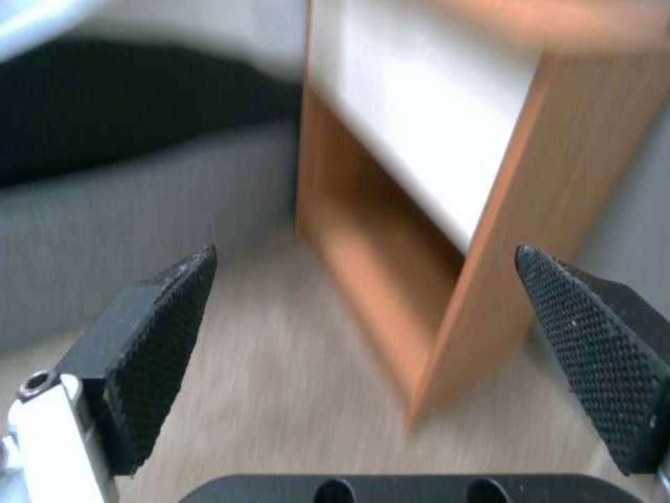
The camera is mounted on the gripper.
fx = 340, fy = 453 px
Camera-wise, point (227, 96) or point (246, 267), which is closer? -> point (227, 96)
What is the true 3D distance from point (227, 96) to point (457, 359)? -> 0.439 meters
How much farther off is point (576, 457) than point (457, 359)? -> 0.094 meters
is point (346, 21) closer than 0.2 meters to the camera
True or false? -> false
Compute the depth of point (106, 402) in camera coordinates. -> 0.069 meters
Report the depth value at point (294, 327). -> 0.638 meters
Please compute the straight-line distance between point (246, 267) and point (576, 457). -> 0.639 meters
